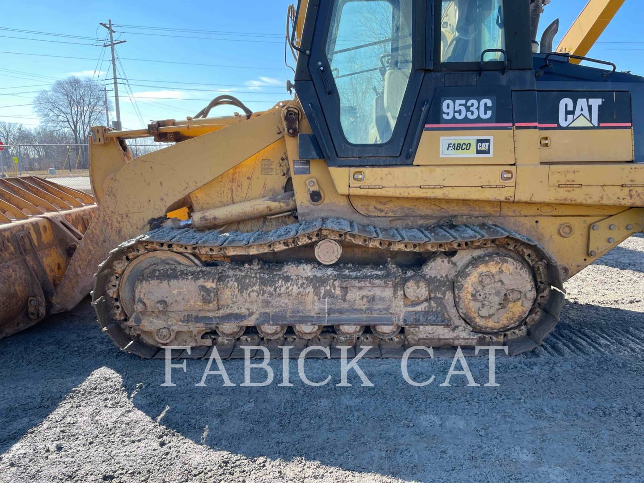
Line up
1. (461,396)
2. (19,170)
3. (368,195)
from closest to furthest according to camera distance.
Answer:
(461,396) → (368,195) → (19,170)

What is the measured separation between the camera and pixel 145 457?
2523 mm

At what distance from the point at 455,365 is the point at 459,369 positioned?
63mm

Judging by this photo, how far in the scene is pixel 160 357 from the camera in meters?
3.68

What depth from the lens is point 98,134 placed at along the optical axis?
4176mm

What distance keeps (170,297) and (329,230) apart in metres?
1.40

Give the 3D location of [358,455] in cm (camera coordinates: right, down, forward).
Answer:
(21, 120, 249)

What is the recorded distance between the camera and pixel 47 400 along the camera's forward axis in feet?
10.2

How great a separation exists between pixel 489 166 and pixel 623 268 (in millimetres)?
4192

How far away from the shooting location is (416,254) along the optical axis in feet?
12.5

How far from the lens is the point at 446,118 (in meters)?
3.48

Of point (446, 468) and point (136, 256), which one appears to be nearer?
point (446, 468)

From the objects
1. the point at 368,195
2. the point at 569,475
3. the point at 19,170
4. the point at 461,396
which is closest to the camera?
the point at 569,475

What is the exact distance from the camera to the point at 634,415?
2.84 metres

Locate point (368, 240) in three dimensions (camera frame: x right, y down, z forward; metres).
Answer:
(0.36, -0.01, 3.51)

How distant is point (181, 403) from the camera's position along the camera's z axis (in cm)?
304

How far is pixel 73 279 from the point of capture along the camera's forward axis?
13.6 ft

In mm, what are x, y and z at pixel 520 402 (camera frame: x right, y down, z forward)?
(1329, 1075, 2982)

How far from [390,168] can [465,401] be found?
179 centimetres

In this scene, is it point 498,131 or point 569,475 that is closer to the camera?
point 569,475

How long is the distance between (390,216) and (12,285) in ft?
11.0

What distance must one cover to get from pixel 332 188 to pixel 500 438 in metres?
2.19
